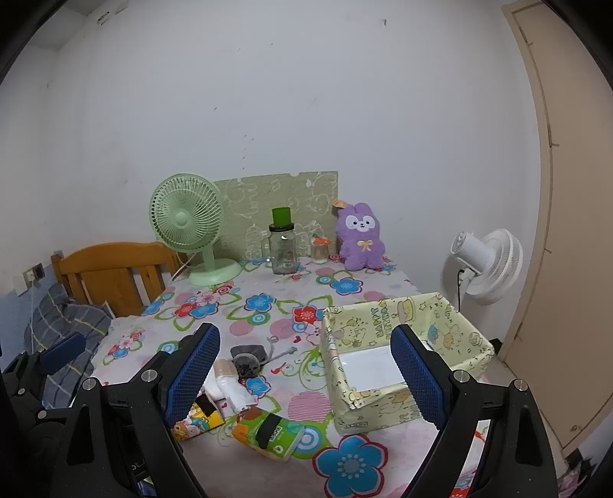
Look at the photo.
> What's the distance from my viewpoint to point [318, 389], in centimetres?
30.8cm
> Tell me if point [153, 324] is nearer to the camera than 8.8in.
no
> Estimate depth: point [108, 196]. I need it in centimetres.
69.3cm
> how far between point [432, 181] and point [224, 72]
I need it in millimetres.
828mm
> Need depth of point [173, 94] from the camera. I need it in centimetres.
57.9cm
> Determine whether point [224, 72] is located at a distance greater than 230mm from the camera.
yes
